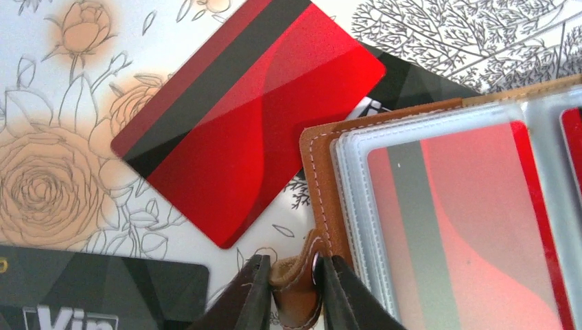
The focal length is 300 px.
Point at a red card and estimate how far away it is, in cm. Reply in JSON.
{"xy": [279, 75], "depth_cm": 10.5}
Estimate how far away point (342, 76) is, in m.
0.106
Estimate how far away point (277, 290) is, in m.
0.086
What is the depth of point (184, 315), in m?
0.099
